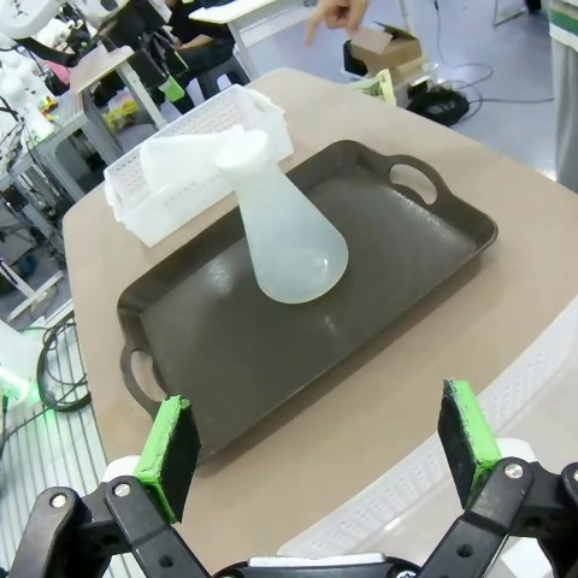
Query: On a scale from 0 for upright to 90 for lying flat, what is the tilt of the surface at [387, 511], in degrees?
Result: 9°
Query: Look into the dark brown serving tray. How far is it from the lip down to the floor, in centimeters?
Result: 2 centimetres
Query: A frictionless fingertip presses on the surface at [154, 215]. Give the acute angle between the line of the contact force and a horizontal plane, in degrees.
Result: 10°
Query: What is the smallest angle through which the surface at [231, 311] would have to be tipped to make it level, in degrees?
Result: 1°
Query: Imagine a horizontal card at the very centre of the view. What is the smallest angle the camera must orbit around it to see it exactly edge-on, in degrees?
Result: 46°
